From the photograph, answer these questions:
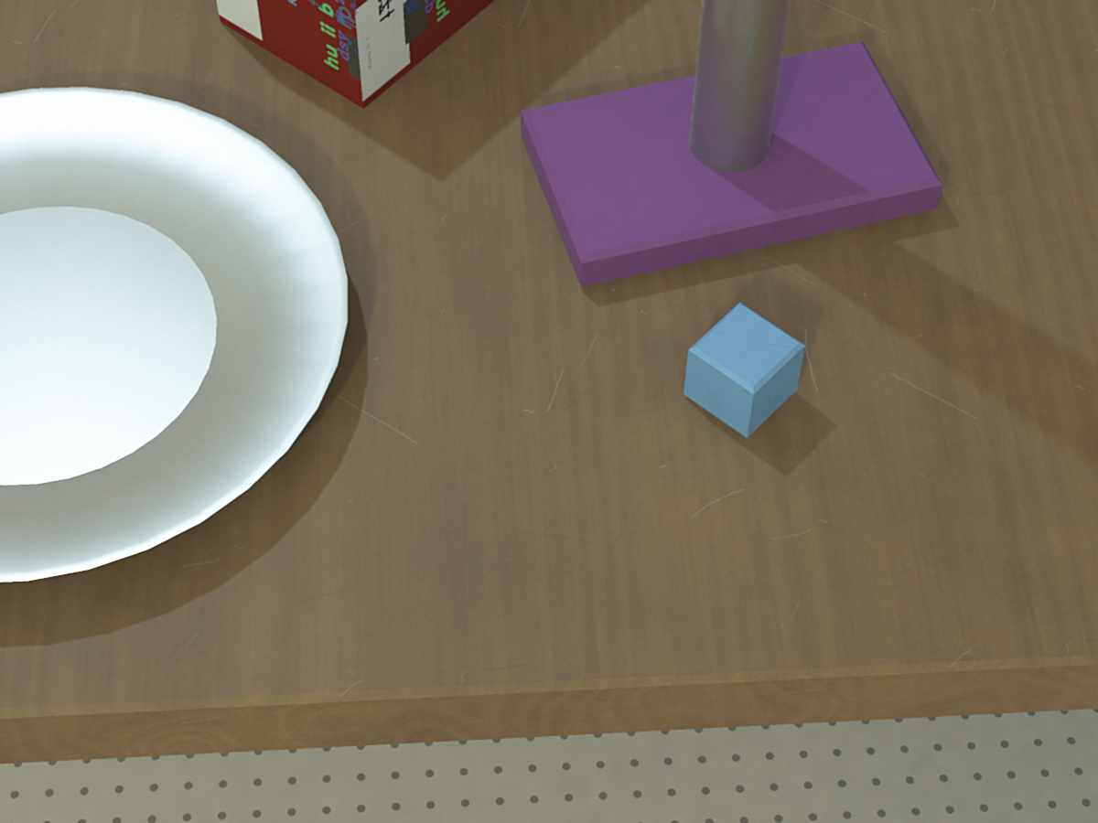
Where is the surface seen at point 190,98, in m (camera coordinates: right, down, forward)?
(-0.119, -0.105, 0.674)

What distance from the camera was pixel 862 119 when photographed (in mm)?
650

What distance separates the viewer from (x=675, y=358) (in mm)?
610

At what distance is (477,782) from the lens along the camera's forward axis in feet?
3.956

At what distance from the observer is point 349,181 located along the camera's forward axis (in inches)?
25.67

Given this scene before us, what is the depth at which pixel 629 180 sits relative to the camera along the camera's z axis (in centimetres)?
63.3

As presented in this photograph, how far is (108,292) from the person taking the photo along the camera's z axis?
61.8 centimetres

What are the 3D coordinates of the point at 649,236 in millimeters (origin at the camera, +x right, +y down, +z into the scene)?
(31, -54, 619)

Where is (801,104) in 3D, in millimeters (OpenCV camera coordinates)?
(82, -99, 654)

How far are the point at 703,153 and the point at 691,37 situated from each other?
76mm

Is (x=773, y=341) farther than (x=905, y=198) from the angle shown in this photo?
No

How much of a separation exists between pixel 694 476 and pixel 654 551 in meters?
0.029

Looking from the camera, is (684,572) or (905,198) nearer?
(684,572)

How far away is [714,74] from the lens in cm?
60.6

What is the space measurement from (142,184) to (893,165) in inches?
9.36

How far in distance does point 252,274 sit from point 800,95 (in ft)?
0.614

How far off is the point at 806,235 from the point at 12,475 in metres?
0.253

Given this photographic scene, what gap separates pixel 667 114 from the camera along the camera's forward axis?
650 millimetres

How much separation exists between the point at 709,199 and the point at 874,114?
67 millimetres

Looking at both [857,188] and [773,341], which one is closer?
[773,341]

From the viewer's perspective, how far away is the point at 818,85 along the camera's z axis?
0.659 metres
